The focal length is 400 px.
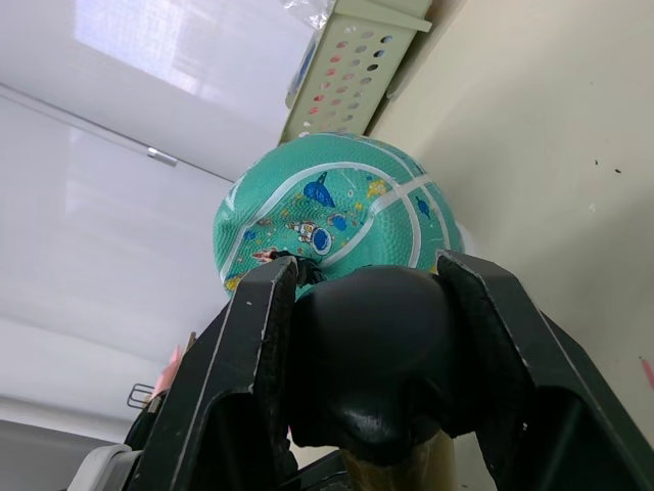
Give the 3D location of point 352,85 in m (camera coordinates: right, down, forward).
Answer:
(0.030, -0.202, 0.512)

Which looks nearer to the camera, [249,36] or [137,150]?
[249,36]

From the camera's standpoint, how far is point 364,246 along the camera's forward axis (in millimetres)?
217

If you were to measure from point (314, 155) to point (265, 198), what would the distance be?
3.9 centimetres

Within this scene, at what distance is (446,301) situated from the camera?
78mm

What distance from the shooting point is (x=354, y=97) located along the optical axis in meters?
0.522

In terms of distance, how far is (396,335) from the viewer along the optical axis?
2.78 inches

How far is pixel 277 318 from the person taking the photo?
72 millimetres

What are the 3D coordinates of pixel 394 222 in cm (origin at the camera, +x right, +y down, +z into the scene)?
(3.4, -1.1, 20.5)

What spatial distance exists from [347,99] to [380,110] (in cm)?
5.6

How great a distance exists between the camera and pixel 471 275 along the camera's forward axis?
0.076m

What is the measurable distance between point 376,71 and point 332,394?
19.73 inches

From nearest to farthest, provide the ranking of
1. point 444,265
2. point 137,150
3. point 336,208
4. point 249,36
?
1. point 444,265
2. point 336,208
3. point 249,36
4. point 137,150

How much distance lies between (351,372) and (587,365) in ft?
0.119

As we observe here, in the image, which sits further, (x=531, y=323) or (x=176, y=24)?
(x=176, y=24)

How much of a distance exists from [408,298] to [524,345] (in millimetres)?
22

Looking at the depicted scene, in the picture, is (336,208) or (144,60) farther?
(144,60)

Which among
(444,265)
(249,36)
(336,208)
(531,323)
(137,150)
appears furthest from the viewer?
(137,150)

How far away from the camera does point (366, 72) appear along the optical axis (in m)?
0.502

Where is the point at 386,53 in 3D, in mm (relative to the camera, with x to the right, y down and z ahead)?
(71, -233, 489)

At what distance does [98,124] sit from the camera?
1.048 metres

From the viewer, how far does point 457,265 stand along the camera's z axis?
8.3cm

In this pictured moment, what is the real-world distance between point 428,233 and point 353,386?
15.4 centimetres
